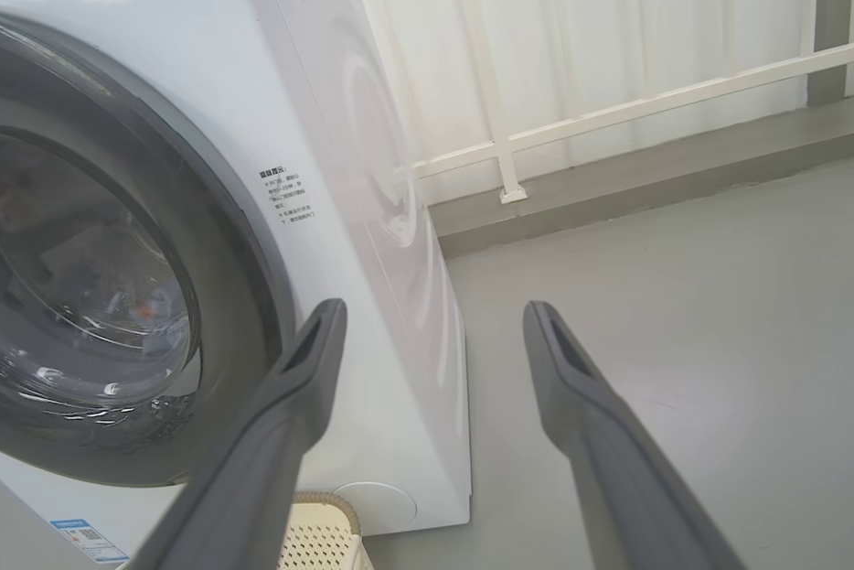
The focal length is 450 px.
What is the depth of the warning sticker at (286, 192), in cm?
35.2
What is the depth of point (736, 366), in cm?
66.9
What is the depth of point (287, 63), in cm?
33.5
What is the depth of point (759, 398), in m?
0.613
